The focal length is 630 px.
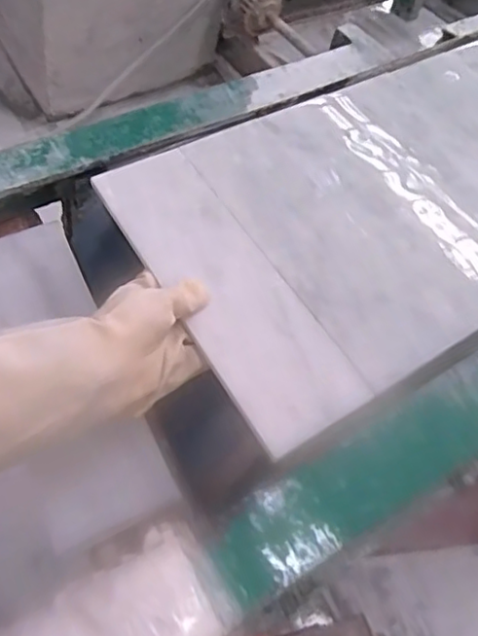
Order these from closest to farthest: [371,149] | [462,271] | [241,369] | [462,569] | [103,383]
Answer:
[103,383] → [241,369] → [462,271] → [371,149] → [462,569]

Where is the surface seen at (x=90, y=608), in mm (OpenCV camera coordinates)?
(-97, 175, 448)

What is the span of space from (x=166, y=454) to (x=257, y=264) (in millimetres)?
183

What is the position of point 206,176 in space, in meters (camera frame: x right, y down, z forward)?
(-0.033, -0.145, 0.624)

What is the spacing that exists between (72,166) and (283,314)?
11.07 inches

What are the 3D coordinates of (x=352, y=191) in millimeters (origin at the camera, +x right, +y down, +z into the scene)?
(114, -131, 638)

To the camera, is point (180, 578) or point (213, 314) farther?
point (213, 314)

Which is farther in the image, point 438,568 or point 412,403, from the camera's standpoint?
point 438,568

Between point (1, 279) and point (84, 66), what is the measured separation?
3.537ft

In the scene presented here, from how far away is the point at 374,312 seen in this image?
572 millimetres

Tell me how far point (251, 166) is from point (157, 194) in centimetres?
10.7

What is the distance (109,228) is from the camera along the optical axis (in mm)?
666

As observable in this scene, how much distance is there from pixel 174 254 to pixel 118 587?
0.838ft

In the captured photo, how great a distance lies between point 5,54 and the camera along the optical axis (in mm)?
1688

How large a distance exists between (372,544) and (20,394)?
0.47 meters

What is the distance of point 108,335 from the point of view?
452mm

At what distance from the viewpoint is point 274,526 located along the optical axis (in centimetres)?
50.0

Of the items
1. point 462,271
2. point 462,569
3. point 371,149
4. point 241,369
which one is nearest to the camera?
point 241,369

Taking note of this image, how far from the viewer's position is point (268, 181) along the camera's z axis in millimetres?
631

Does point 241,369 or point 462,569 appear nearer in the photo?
point 241,369

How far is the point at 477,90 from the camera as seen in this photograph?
0.76m

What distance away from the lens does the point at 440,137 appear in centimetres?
71.4

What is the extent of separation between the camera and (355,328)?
0.56 m
